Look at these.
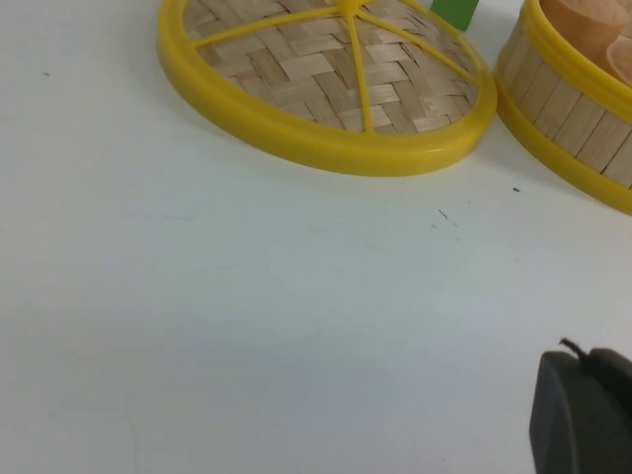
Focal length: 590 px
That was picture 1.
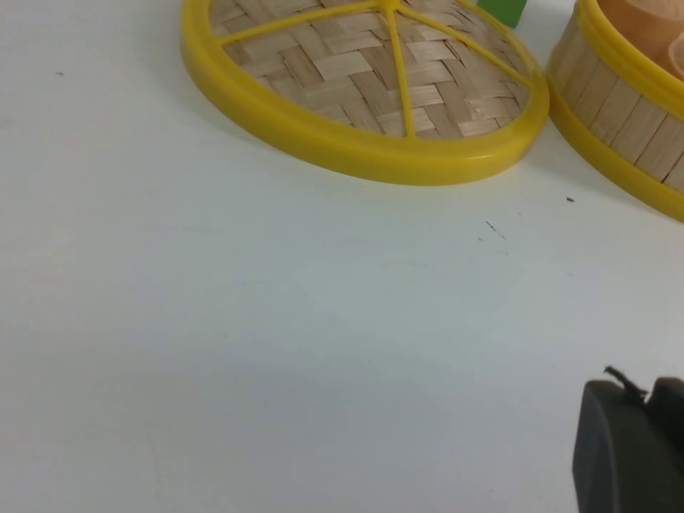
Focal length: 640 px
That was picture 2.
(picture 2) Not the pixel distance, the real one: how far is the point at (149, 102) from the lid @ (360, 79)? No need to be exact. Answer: 11 centimetres
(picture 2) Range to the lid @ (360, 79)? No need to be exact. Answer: 34 centimetres
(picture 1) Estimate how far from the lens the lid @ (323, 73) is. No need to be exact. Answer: 35 centimetres
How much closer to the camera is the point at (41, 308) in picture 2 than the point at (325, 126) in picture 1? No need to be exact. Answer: 9 centimetres
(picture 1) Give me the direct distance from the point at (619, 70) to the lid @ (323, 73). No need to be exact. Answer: 18 centimetres
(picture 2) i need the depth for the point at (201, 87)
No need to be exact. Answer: 35 centimetres
